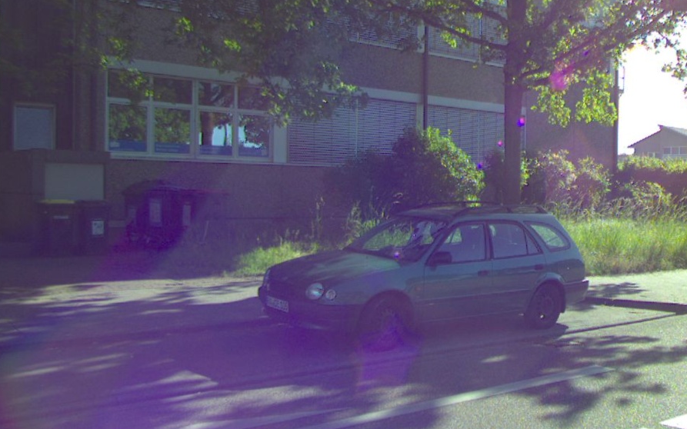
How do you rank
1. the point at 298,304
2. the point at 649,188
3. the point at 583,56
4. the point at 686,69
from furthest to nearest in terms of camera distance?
the point at 649,188 → the point at 686,69 → the point at 583,56 → the point at 298,304

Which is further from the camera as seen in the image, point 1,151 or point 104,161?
point 104,161

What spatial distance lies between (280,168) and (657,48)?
10.7 m

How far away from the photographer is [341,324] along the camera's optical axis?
7.57 m

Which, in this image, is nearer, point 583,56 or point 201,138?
point 583,56

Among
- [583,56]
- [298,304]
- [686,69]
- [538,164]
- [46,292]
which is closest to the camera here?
[298,304]

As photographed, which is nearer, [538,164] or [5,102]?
[5,102]

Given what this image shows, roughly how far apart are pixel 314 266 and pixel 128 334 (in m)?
2.03

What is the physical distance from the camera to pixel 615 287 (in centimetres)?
1180

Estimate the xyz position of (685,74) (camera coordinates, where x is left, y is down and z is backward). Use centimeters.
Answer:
(-848, -335, -1805)

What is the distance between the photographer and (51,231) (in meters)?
15.1

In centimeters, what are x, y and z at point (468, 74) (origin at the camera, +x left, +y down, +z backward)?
(-442, -471, -2625)

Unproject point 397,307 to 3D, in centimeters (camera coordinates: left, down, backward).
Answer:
(-57, 92, -790)

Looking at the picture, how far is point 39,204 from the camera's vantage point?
15360 mm

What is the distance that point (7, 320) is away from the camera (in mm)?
8498

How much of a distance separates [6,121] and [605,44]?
552 inches

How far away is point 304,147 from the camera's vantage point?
22.8 metres

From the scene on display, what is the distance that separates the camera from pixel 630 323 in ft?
31.1

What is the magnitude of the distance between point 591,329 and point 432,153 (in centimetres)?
924

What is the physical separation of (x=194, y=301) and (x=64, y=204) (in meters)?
6.34

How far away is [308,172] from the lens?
2285 cm

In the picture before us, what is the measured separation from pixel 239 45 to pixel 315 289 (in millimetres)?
4631

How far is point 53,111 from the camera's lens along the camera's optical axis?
64.1 feet
